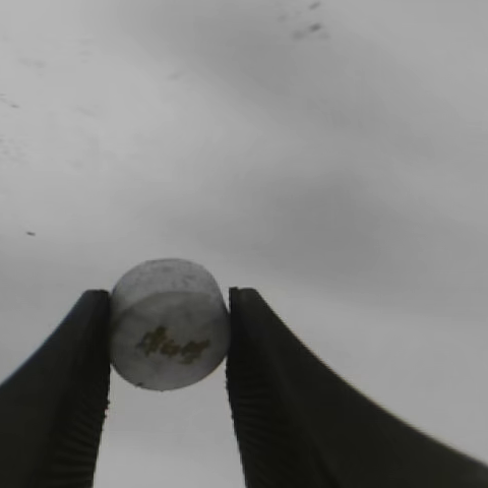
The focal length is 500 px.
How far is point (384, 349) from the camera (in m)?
0.269
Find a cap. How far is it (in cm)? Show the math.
Location: (169, 323)
Opposite edges: (169, 258), (169, 389)
Span in pixels = 389 - 258 = 131 px
Actual span ≈ 3.1 cm
Depth = focal length × actual span / span in pixels = 500 × 3.1 / 131 = 11.8 cm
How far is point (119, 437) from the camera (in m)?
0.290
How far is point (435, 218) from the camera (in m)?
0.243
